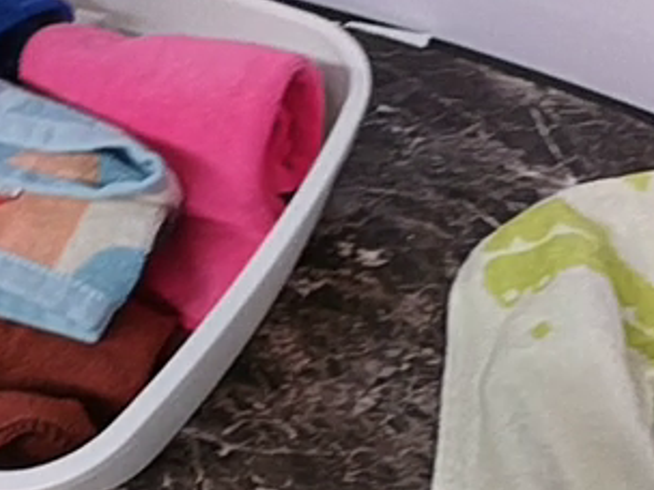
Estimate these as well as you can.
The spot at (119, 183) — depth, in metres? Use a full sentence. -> In camera coordinates, the spot at (119, 183) has a depth of 0.273 m.
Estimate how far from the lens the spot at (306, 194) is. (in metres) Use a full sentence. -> The range from the camera to the spot at (306, 194) is 0.290 m.
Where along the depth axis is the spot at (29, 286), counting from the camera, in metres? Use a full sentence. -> Seen from the camera, the spot at (29, 286) lies at a depth of 0.262 m.
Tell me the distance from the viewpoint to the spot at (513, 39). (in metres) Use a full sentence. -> The camera sees the spot at (513, 39) at a depth of 0.469 m.
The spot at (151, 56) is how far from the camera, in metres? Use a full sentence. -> From where the picture was taken, the spot at (151, 56) is about 0.314 m away.
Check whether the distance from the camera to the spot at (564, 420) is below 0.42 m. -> yes
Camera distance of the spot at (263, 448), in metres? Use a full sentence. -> The depth of the spot at (263, 448) is 0.310 m.
